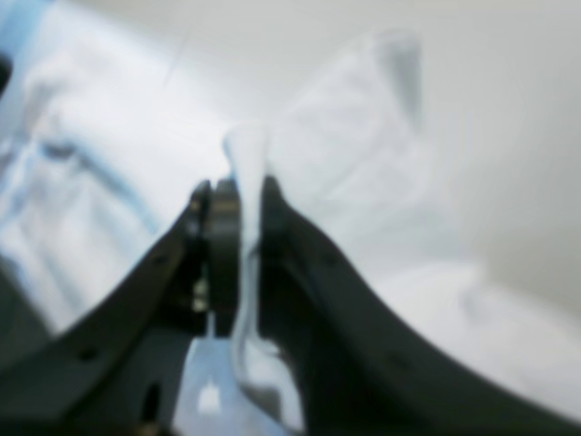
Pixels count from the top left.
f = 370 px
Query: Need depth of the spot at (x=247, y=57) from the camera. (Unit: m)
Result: 0.287 m
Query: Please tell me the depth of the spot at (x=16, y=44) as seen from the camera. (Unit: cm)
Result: 52.5 cm
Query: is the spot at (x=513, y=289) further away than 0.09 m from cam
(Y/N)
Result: Y
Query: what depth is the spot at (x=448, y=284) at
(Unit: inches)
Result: 7.4 in
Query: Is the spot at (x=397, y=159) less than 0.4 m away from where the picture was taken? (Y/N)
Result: Y
